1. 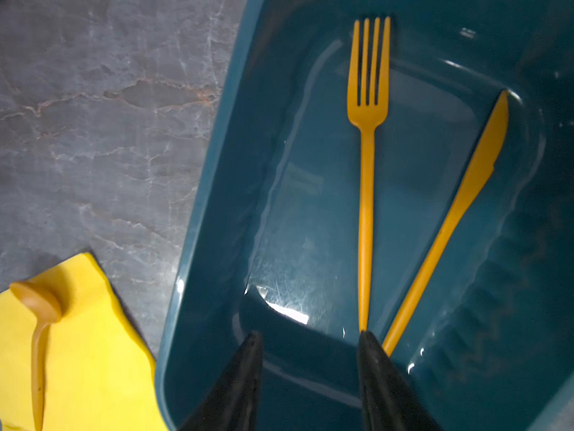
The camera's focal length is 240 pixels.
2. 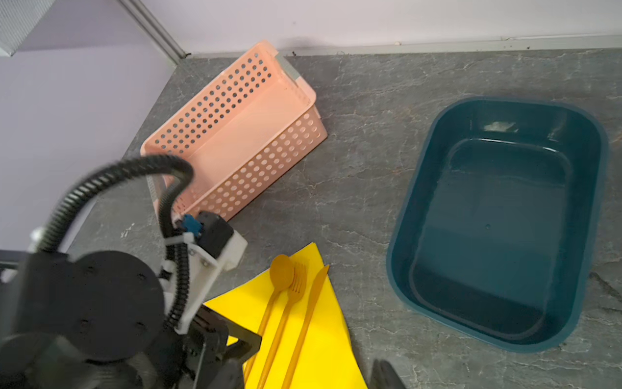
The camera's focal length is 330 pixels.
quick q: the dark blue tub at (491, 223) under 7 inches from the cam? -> Nope.
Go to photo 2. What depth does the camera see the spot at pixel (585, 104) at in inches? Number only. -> 15.8
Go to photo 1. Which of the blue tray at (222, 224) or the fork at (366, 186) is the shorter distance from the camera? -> blue tray
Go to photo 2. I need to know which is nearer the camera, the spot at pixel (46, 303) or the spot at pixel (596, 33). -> spot at pixel (46, 303)
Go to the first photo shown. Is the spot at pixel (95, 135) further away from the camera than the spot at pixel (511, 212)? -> Yep.
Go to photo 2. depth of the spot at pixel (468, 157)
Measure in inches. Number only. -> 16.9
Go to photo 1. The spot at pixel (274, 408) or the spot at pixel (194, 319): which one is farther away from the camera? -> spot at pixel (274, 408)
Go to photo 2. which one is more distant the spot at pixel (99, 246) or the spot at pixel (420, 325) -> spot at pixel (99, 246)
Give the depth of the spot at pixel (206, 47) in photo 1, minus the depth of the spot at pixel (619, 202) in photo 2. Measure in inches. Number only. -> -7.9
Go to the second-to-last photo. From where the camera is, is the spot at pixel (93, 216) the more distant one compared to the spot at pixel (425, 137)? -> Yep.
